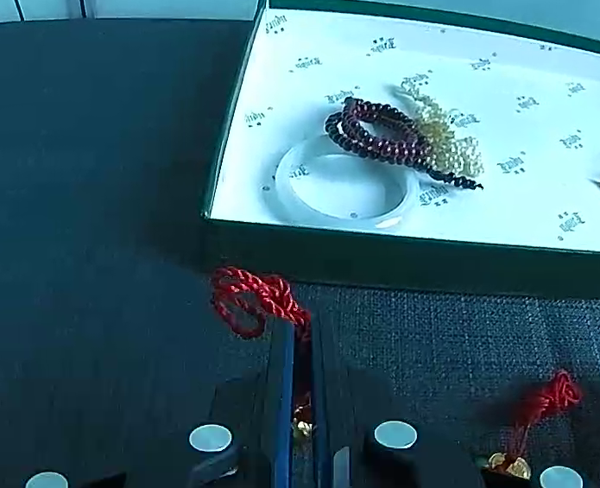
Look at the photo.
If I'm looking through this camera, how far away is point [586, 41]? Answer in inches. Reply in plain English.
From where the picture was taken, point [586, 41] is about 13.1 in away.
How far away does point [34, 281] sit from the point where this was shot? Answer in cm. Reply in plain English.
From where the picture was taken, point [34, 281] is about 21.6 cm away.
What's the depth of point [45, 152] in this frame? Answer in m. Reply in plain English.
Along the camera's viewing axis, point [45, 152] is 0.269 m out.
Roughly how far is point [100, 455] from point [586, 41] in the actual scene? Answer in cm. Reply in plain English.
The real-world distance between point [100, 455] and point [586, 41] is approximately 39.8 cm.
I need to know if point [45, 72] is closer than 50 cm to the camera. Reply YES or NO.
YES.
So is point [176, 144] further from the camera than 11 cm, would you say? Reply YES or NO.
YES.
